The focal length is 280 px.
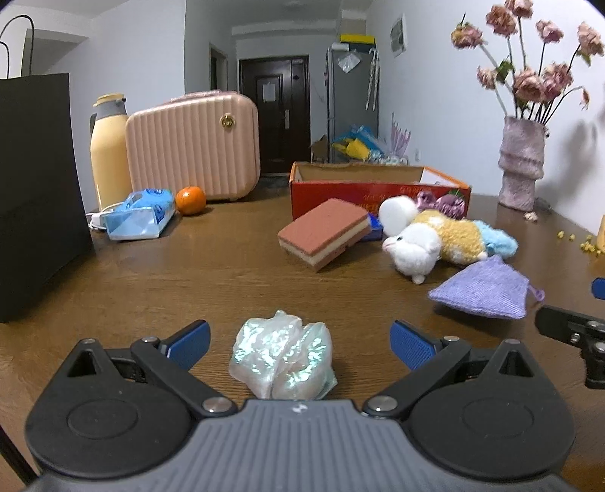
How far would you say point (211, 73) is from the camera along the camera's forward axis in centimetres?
314.8

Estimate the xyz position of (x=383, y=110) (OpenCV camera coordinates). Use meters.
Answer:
(0.863, -1.485, 2.600)

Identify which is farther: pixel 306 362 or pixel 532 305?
pixel 532 305

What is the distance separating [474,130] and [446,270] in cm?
115.3

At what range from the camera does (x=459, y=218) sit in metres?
0.42

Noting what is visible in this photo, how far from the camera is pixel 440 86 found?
51.91 inches

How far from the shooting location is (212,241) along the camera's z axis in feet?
1.36

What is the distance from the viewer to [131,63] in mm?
2088

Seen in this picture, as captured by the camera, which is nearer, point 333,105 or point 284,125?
point 333,105

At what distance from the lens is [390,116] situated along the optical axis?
240.1cm

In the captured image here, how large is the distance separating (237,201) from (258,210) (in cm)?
9.3

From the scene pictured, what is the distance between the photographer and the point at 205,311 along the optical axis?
262 millimetres

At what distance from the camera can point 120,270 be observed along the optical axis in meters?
0.34

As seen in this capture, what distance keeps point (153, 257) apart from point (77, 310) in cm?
14.3

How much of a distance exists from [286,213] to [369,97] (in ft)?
9.37

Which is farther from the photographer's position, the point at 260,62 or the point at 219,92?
the point at 260,62

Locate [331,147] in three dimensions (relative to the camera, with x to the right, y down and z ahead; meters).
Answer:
(0.325, -1.139, 2.895)

